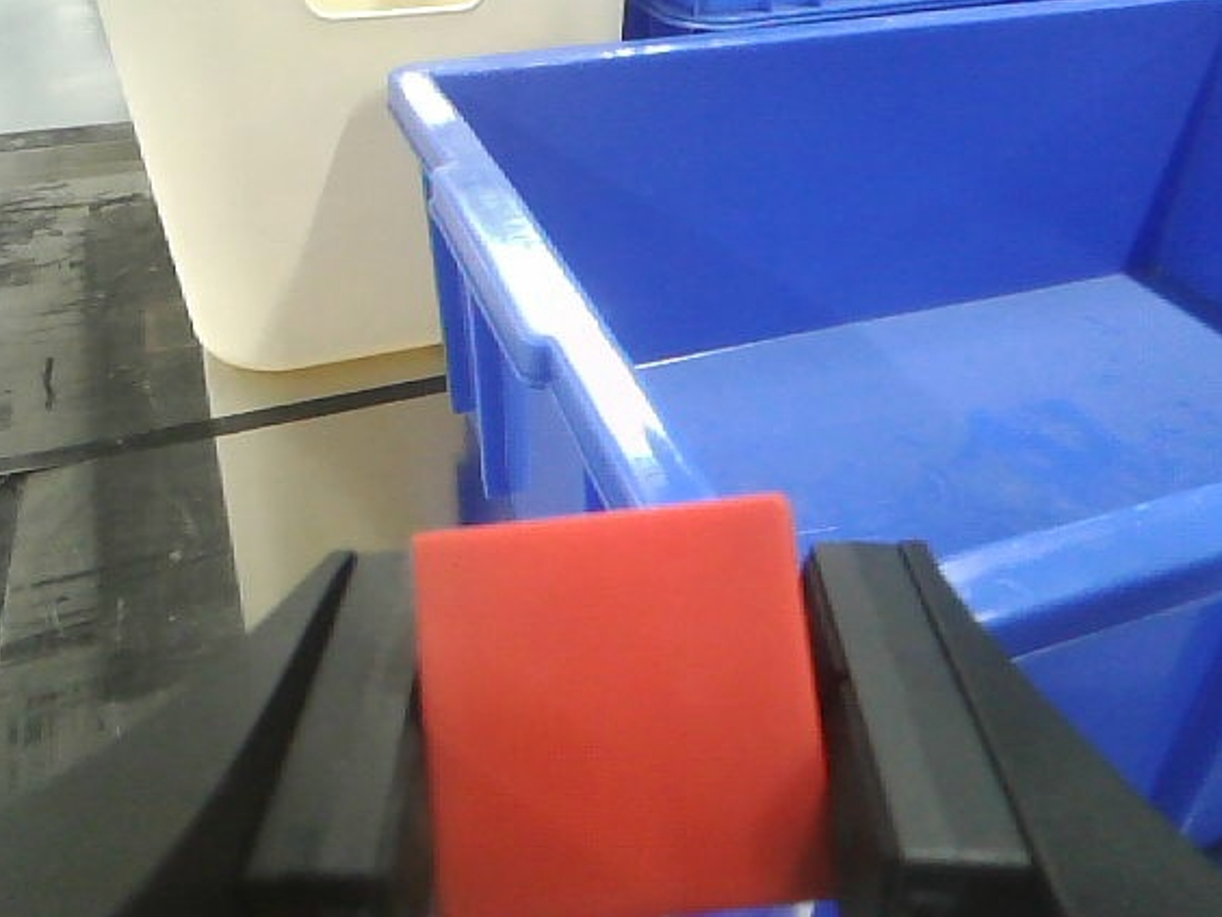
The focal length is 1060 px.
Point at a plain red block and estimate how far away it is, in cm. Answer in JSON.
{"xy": [625, 748], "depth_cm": 8.8}
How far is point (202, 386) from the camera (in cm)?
54.6
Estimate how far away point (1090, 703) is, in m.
0.250
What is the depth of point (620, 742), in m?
0.088
